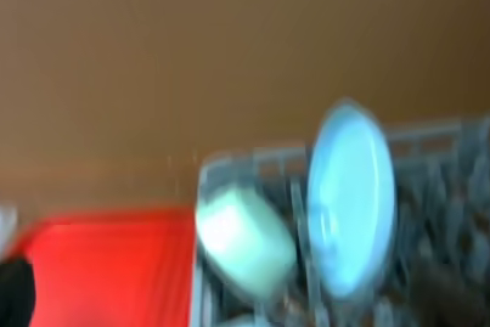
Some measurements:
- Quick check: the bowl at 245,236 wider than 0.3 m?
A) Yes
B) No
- B) No
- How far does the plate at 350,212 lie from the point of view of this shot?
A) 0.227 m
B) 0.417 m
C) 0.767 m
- B) 0.417 m
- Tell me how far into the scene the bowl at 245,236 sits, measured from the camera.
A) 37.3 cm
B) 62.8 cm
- A) 37.3 cm
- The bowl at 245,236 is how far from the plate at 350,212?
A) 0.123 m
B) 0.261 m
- A) 0.123 m
